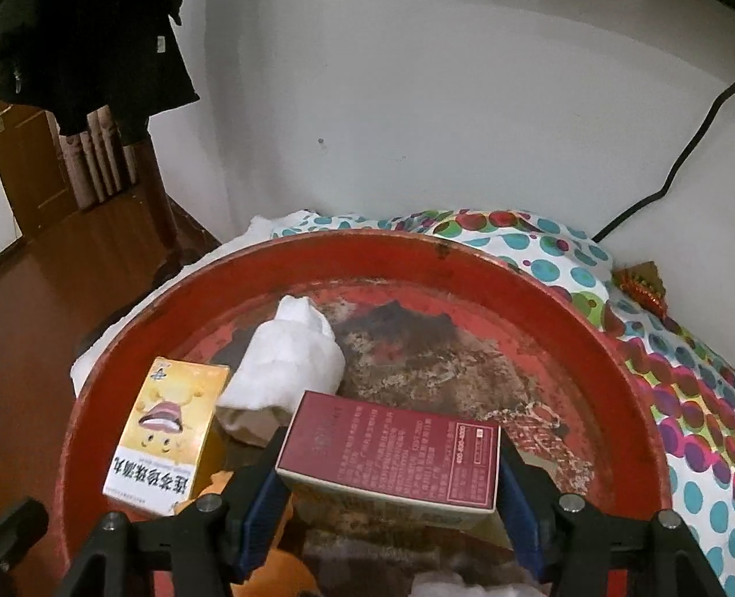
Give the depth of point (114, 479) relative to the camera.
12.2cm.

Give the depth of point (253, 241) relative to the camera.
57.7cm.

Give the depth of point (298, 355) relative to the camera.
15.9cm.

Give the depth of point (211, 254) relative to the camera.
55.0cm.

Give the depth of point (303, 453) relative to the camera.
9.2cm.

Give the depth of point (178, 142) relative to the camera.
113.8cm.

